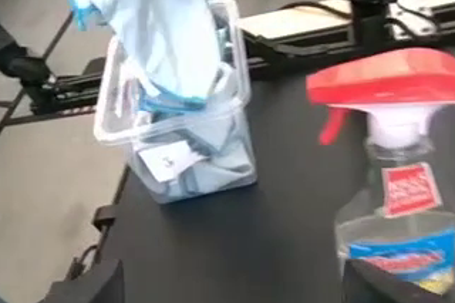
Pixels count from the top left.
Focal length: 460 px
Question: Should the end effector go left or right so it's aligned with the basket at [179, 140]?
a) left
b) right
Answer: a)

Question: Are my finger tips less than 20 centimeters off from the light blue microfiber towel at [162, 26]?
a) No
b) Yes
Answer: a)

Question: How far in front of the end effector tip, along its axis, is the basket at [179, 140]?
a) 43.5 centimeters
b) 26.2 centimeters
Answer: a)

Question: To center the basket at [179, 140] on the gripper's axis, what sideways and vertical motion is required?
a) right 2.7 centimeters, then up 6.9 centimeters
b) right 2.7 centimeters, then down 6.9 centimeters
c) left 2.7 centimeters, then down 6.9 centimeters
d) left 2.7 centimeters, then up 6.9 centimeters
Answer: c)

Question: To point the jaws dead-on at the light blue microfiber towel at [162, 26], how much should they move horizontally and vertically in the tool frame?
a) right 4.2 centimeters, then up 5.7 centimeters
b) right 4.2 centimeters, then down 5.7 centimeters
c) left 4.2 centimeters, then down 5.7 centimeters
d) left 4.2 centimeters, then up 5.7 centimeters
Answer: d)

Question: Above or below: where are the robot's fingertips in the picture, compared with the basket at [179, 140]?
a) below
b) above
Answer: a)

